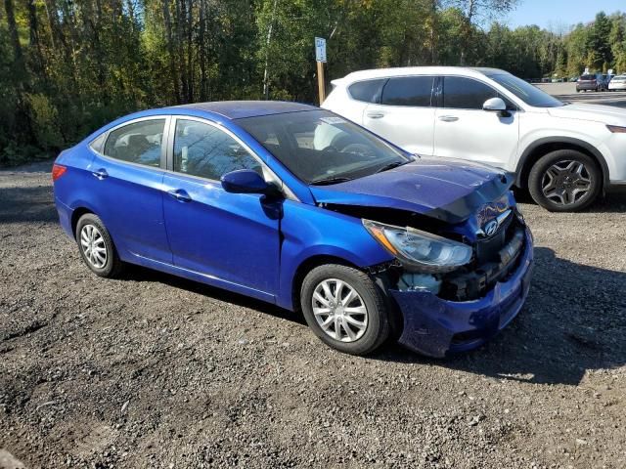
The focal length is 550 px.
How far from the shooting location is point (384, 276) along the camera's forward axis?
3324 mm

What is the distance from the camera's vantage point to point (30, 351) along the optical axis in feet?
12.9

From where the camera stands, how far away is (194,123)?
4.34 meters

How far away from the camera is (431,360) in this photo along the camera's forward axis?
3568mm

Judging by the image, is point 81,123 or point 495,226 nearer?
point 495,226

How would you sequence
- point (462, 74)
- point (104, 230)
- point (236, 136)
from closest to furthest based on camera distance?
point (236, 136)
point (104, 230)
point (462, 74)

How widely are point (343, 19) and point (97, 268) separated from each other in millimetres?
28372

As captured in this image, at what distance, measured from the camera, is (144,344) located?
13.0 ft

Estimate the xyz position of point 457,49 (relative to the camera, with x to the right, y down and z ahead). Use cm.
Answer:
(1335, -1715, 5047)

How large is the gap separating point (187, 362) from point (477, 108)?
544cm

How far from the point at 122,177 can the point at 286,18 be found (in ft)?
75.7

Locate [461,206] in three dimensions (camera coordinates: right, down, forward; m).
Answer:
(0.92, -0.17, 3.39)

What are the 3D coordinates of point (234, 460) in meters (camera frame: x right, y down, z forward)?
(-0.39, 1.13, 2.73)

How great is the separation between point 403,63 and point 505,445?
47067mm

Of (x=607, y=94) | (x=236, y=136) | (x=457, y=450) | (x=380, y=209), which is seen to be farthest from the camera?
(x=607, y=94)

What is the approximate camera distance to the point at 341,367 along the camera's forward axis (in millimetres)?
3520

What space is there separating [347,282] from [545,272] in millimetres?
2438

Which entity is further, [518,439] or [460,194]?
[460,194]

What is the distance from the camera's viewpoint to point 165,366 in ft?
12.0

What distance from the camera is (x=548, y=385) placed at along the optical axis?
127 inches

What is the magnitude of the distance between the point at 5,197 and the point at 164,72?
13.1 m

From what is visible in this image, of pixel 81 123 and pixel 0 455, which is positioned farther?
pixel 81 123

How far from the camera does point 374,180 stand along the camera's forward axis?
3.77m
